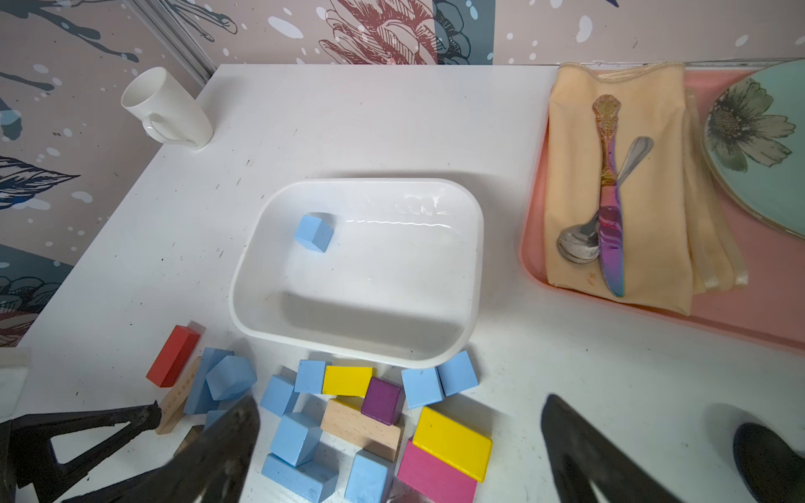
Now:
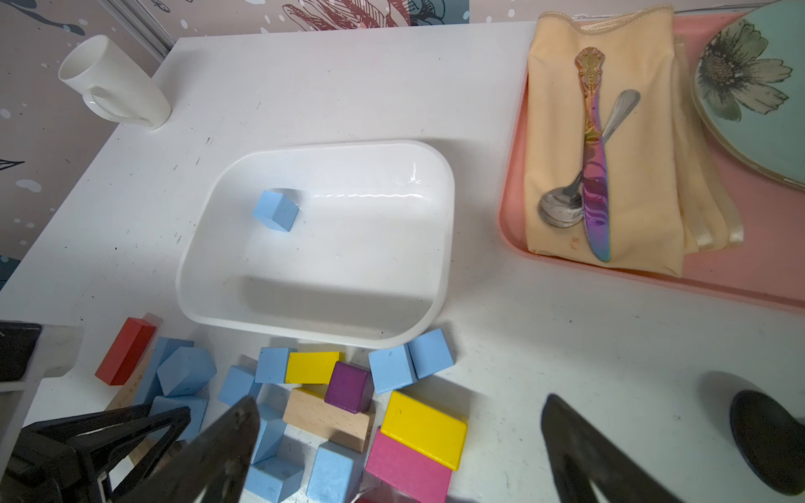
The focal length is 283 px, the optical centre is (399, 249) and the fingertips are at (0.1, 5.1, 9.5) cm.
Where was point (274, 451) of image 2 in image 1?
[311, 456]
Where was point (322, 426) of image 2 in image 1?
[357, 435]
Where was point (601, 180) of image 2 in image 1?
[616, 220]
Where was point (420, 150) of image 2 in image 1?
[449, 187]
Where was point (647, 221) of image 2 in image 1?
[659, 261]
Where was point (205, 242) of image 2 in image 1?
[253, 260]
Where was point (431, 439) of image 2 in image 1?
[458, 453]
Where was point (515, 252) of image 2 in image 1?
[536, 282]
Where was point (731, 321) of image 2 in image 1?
[736, 358]
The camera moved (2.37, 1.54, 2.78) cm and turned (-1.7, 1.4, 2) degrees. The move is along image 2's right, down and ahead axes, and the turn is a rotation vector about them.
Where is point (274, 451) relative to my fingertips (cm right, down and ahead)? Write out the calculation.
In image 1: (311, 456)
Lens distortion: small
With the camera's turn undone = (311, 456) rotated by (1.7, -1.4, -2) degrees = (312, 448)
Shift in x = 312 − 274 = 38 px
Pixels from centre = 312 − 399 = -87 px
Depth = (focal length × move right − pixels from centre × move ahead) ÷ shift = (283 × 2.37 − (-87) × 2.78) ÷ 38 = (670.71 − (-241.86)) ÷ 38 = 912.57 ÷ 38 = 24.0 cm
Right of the camera ≈ -10.7 cm
Down from the camera ≈ 16.1 cm
Offset = (right, down, depth) − fingertips = (-10.7, 16.1, 24.0) − (0.1, 5.1, 9.5) = (-10.8, 11.0, 14.5) cm
Would the fingertips close on that exact spot? no
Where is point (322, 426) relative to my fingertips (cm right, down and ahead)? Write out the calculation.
In image 1: (357, 435)
Lens distortion: small
With the camera's turn undone = (357, 435) rotated by (1.7, -1.4, -2) degrees = (357, 425)
Shift in x = 357 − 322 = 35 px
Pixels from centre = 357 − 399 = -42 px
Depth = (focal length × move right − pixels from centre × move ahead) ÷ shift = (283 × 2.37 − (-42) × 2.78) ÷ 35 = (670.71 − (-116.76)) ÷ 35 = 787.47 ÷ 35 = 22.5 cm
Right of the camera ≈ -6.2 cm
Down from the camera ≈ 13.2 cm
Offset = (right, down, depth) − fingertips = (-6.2, 13.2, 22.5) − (0.1, 5.1, 9.5) = (-6.3, 8.1, 13.0) cm
Would the fingertips close on that exact spot? no
